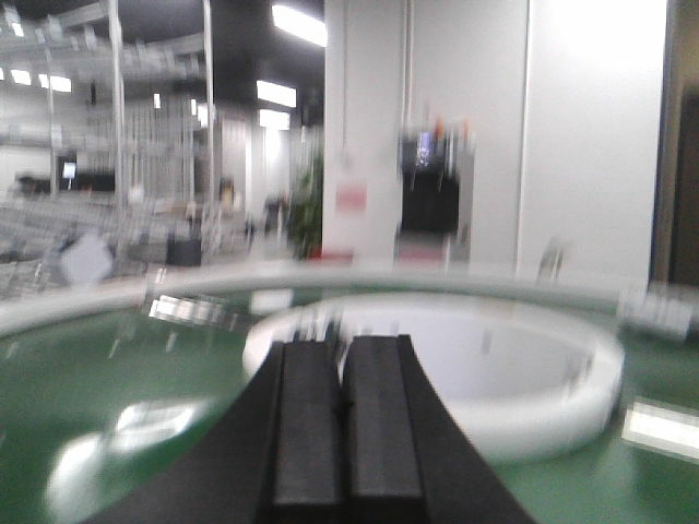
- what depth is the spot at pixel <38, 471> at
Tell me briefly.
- Roughly 53.0 cm.
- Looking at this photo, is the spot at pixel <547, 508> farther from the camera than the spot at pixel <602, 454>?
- No.
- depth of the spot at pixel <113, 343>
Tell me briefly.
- 94.2 cm from the camera.
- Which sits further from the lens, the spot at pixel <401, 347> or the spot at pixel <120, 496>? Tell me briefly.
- The spot at pixel <120, 496>.
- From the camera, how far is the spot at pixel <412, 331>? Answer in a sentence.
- Its depth is about 114.1 cm.
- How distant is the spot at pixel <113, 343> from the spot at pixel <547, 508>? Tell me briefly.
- Straight line: 73.9 cm.
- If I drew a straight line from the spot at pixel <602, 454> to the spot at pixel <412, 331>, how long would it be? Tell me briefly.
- Just about 56.6 cm.
